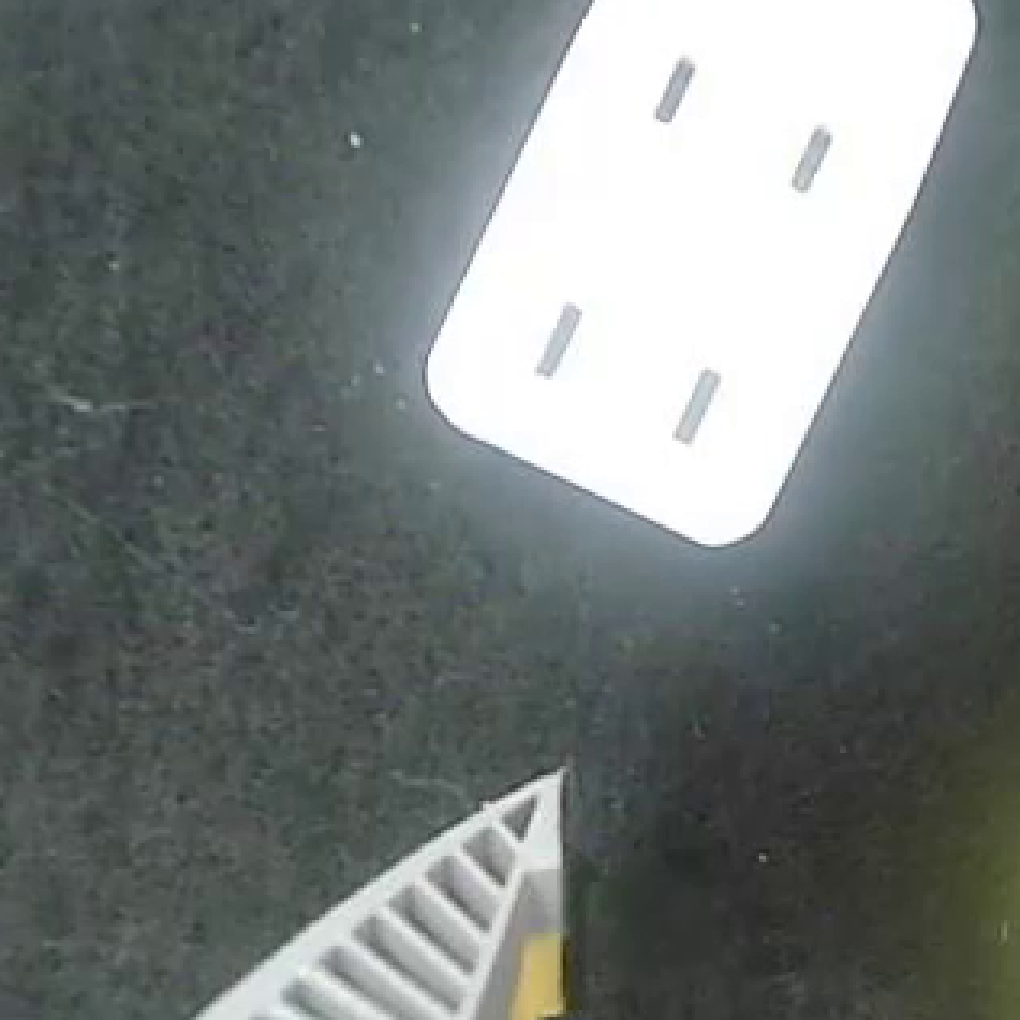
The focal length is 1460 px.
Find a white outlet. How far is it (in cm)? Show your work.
Position in the image: (703, 223)
Edge pixels: (547, 92), (888, 250)
Size in the image = √((888 − 547)² + (250 − 92)²) = 376 px
True size ≈ 2.8 cm
Distance from the camera = focal length × true size / size in the image = 1460 × 2.8 / 376 = 10.9 cm
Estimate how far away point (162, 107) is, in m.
0.129
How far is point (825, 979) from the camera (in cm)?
14.0
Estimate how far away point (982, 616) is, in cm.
13.7
